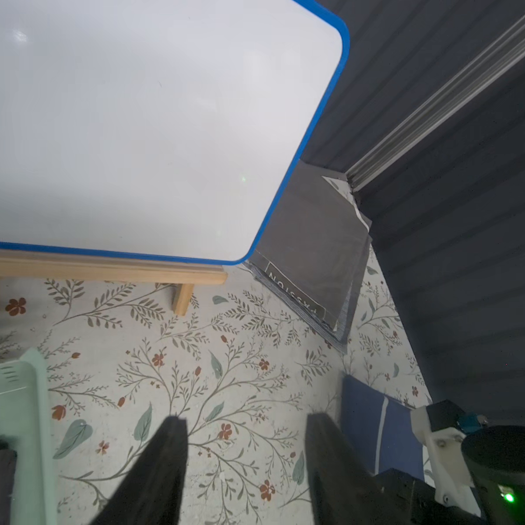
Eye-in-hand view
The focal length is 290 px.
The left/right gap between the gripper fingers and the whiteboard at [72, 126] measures 11 cm to the left.
